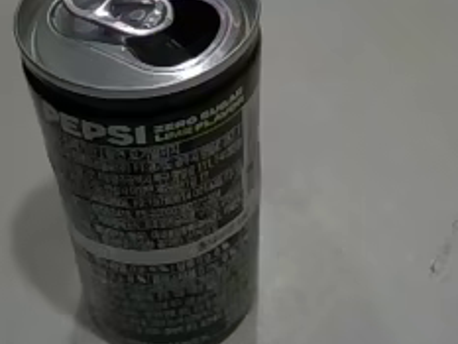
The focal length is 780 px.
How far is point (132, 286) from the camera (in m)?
0.19
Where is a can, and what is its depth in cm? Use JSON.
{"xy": [144, 91], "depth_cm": 14.4}
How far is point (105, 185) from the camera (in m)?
0.16
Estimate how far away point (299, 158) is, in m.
0.27
